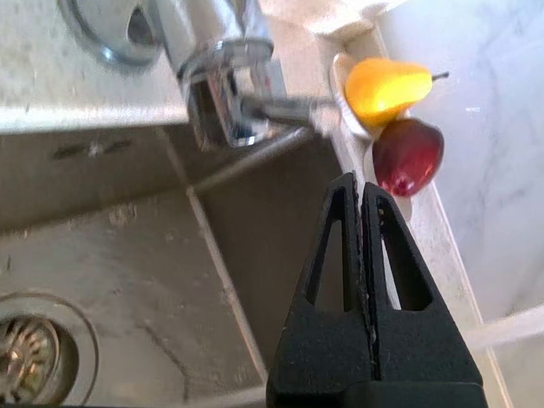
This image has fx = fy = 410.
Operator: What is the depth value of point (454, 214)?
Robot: The camera is 496 millimetres from point (454, 214).
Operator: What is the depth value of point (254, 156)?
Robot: The camera is 481 millimetres from point (254, 156).
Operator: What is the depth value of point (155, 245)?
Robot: The camera is 475 millimetres from point (155, 245).
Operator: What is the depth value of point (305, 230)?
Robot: The camera is 469 millimetres from point (305, 230).
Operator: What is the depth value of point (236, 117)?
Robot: The camera is 185 millimetres from point (236, 117).
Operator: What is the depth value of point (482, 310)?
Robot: The camera is 503 millimetres from point (482, 310).
